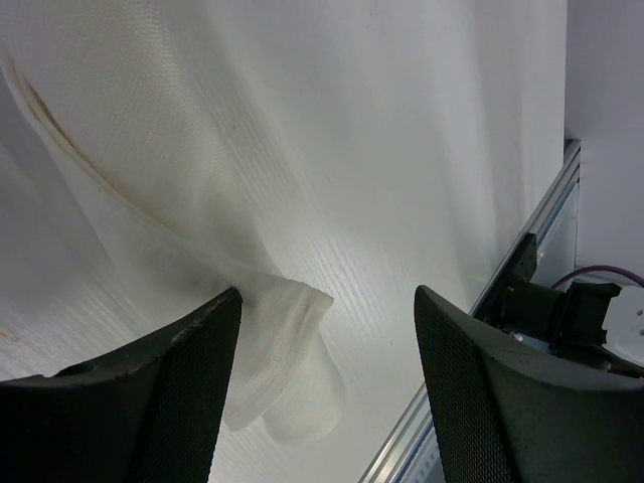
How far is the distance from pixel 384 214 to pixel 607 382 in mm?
229

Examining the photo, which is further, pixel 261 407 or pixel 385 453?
pixel 385 453

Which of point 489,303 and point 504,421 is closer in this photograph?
point 504,421

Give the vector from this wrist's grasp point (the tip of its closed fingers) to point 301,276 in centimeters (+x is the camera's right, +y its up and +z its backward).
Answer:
(-1.4, -0.1, -8.7)

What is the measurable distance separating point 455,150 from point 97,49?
0.907 feet

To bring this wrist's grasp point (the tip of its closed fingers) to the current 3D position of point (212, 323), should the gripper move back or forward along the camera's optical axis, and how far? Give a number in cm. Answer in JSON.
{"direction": "back", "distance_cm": 3.7}

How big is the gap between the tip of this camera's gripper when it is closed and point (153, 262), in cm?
6.9

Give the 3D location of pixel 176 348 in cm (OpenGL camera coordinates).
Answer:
(-3.4, -2.4, -8.8)

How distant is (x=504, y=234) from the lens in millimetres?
465

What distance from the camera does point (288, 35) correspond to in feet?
0.631

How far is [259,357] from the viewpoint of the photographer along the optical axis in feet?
0.559

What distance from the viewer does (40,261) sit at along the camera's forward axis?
0.459 feet

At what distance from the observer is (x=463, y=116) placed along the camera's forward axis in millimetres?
333

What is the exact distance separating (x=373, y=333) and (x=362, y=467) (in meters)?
0.132

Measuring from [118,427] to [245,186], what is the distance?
144mm

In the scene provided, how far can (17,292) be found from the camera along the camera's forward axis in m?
0.137

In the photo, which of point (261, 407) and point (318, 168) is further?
point (318, 168)

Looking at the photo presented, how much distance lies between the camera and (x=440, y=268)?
36.6 cm

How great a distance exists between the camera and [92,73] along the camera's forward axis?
0.440 ft

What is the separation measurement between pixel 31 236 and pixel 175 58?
8.6 centimetres

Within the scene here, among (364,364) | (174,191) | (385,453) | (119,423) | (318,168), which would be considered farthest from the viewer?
(385,453)

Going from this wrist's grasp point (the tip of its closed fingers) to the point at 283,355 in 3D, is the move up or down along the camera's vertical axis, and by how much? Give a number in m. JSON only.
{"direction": "down", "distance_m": 0.032}

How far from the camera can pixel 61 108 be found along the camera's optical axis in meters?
0.130

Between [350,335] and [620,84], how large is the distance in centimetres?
52.8

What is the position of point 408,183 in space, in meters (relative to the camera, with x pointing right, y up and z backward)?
(0.060, 0.045, -0.295)

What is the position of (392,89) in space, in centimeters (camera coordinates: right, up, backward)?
(4.3, 10.2, -25.9)

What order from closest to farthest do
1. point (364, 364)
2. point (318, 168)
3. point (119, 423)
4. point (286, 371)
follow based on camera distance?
point (119, 423), point (286, 371), point (318, 168), point (364, 364)
